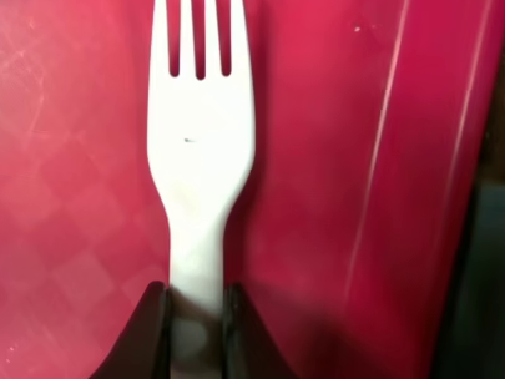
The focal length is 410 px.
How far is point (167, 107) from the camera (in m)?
0.09
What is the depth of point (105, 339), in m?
0.10
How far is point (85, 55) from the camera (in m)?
0.10
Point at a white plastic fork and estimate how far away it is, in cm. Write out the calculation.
Pixel: (202, 135)
Opposite edges: (151, 169), (250, 169)
Apparent size = 250 - 151 = 99 px
Actual size ≈ 2.2 cm
Depth = focal length * actual size / apparent size = 410 * 2.2 / 99 = 9.1 cm
